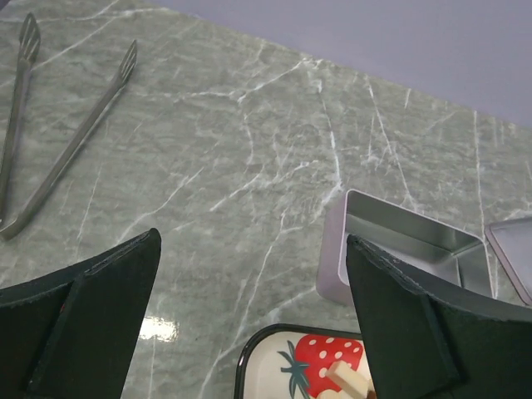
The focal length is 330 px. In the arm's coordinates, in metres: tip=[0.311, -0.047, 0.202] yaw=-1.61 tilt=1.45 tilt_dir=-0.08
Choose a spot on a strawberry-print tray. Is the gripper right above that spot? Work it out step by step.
Strawberry-print tray: at (285, 361)
Going straight down, the gripper lands at: (197, 323)
Gap right in the picture ≈ 0.085 m
Gap up in the picture ≈ -0.029 m
Picture right, in the arm's axes = (cos(yaw), sin(yaw)) = (cos(-1.61), sin(-1.61)) = (-0.039, -0.999)
Picture up, in the arm's axes = (-sin(yaw), cos(yaw)) = (0.999, -0.039)
Move = gap right × picture right + gap up × picture up = 0.085 × (-0.039, -0.999) + (-0.029) × (0.999, -0.039) = (-0.032, -0.084) m
Target = tip + move = (0.311, -0.047) + (-0.032, -0.084) = (0.279, -0.131) m
Distance to move = √((-0.032)² + (-0.084)²) = 0.090 m
Lined up (within 0.02 m)? 0.090 ≥ 0.02, so no
